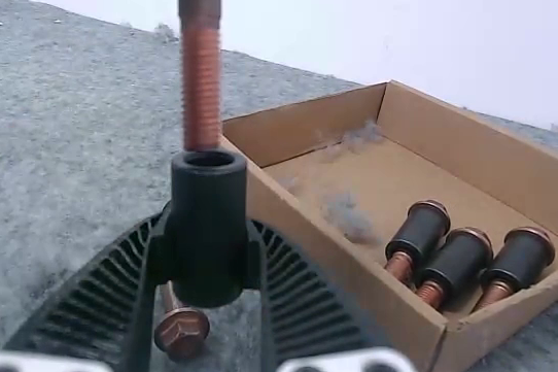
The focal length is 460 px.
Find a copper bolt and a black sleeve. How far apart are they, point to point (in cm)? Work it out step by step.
Copper bolt: at (200, 56), depth: about 10.5 cm
Black sleeve: at (206, 226), depth: about 10.9 cm
Offset across the image: about 3.9 cm
Depth offset = 10.9 - 10.5 = 0.4 cm
Total distance = sqrt(offset across the image^2 + depth offset^2) = sqrt(3.9^2 + 0.4^2) = 3.9 cm
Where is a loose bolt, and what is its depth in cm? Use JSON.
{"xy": [179, 327], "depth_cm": 17.1}
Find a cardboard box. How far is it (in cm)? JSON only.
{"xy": [352, 263], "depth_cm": 16.8}
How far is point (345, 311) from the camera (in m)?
0.086
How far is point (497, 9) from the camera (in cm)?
37.2
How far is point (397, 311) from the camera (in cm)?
15.3
